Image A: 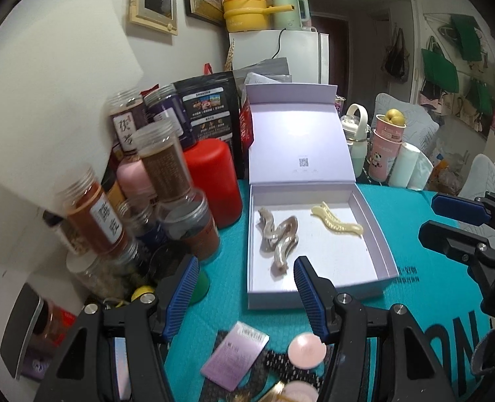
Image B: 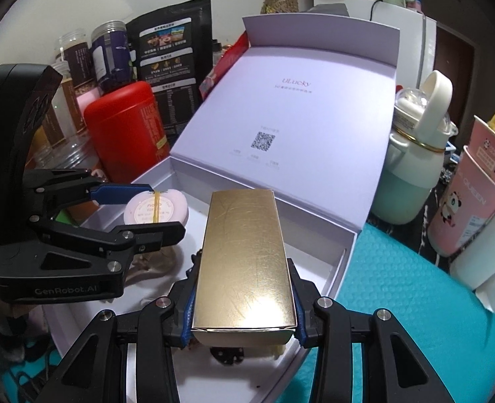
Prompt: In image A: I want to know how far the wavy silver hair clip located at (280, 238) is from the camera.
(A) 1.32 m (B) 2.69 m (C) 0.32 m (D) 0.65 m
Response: C

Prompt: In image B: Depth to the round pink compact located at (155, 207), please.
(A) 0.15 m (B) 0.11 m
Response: A

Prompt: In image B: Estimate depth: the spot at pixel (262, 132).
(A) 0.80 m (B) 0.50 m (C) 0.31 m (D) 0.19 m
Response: D

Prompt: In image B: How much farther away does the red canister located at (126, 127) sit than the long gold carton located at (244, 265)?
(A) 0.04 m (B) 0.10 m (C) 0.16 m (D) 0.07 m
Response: B

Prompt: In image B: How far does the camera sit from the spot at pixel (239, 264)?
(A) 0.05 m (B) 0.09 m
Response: B

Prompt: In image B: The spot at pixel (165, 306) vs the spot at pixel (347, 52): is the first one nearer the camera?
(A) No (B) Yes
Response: B

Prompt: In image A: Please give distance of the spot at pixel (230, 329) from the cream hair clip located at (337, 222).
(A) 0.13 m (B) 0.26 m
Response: B

